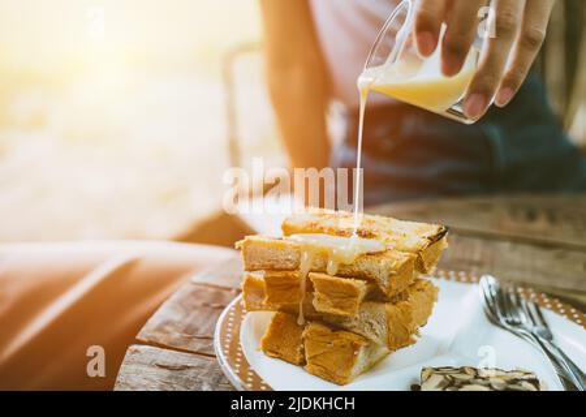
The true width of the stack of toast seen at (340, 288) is 4.5 in.
